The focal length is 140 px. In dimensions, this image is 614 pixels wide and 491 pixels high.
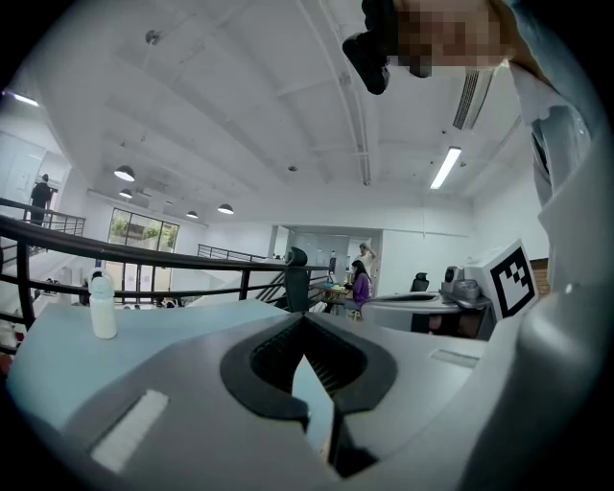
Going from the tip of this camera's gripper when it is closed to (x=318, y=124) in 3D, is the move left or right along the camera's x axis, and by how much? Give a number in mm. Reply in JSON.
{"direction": "right", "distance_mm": 273}

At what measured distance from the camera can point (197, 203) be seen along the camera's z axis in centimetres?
548.7

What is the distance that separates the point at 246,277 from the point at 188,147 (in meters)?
4.14

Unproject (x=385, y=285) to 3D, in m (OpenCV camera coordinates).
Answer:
(1.957, 1.037, 3.121)

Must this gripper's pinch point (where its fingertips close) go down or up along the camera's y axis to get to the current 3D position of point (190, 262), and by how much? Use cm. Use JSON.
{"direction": "down", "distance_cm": 6.6}

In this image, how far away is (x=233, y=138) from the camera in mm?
2769

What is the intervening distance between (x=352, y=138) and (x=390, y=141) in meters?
0.77

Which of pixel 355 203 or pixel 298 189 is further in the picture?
pixel 298 189

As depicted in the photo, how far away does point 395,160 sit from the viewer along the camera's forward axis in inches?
103.18

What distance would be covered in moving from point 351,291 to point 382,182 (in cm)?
305.8

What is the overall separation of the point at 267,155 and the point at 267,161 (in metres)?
0.16

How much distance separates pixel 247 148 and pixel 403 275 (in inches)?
188.50

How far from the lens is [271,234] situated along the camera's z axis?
4770 millimetres

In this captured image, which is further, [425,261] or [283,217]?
[283,217]

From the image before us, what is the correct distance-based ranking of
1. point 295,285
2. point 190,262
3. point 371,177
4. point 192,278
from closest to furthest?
point 190,262 → point 295,285 → point 371,177 → point 192,278

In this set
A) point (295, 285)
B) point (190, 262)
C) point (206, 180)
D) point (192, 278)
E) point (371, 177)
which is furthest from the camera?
point (192, 278)

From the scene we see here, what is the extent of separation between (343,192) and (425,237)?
245.2 cm

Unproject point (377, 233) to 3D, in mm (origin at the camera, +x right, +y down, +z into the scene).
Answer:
(2069, -239, 3776)

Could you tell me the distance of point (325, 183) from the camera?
4182 mm

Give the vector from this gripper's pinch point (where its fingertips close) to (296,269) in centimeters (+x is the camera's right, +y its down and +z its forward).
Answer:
(-6.5, 19.6, 116.5)

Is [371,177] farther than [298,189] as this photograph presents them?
No

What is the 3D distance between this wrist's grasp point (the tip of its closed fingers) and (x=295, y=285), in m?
1.10

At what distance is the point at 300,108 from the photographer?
201.2 centimetres

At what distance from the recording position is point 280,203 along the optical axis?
15.678 ft

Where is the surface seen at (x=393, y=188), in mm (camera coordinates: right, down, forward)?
(2415, -1434, 3373)

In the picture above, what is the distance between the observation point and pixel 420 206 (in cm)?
302.2

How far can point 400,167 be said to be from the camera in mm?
2752
